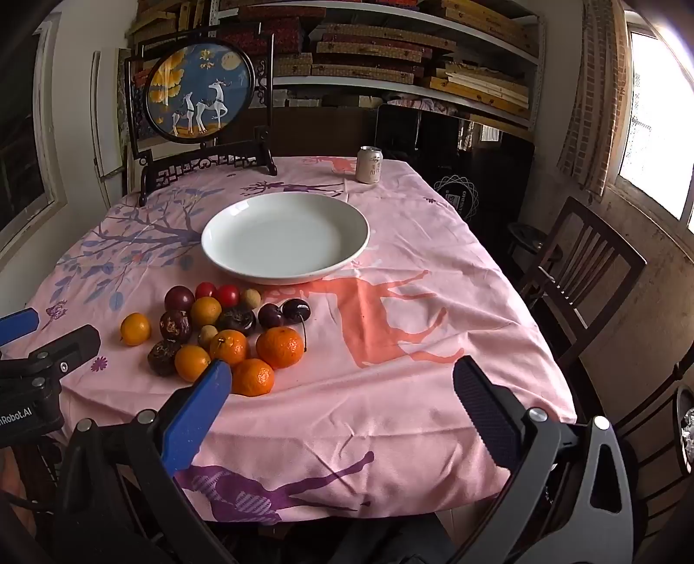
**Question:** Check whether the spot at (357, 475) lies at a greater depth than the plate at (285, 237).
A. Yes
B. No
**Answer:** B

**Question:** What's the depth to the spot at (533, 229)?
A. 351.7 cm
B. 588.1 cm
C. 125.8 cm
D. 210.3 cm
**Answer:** C

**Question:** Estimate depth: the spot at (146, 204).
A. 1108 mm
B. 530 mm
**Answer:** B

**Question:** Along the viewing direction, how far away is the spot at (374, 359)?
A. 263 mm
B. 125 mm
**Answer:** A

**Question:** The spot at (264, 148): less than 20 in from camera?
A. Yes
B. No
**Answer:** B

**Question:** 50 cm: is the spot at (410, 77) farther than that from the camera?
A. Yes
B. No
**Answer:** A

